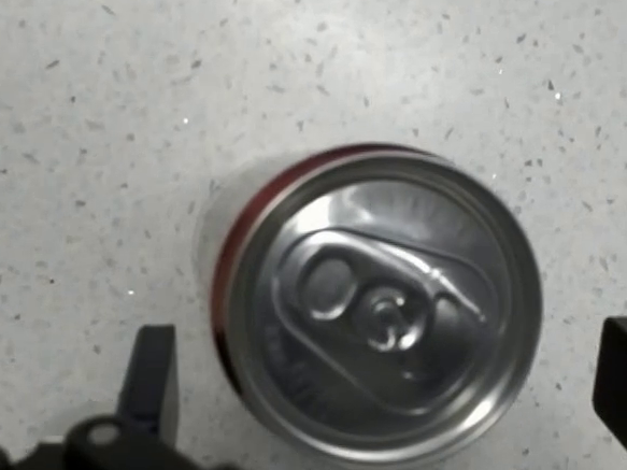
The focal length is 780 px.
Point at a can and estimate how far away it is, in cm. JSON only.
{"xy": [365, 257], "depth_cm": 12.9}
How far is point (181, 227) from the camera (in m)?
0.23
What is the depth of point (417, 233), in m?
0.13
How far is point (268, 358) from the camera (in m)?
0.13
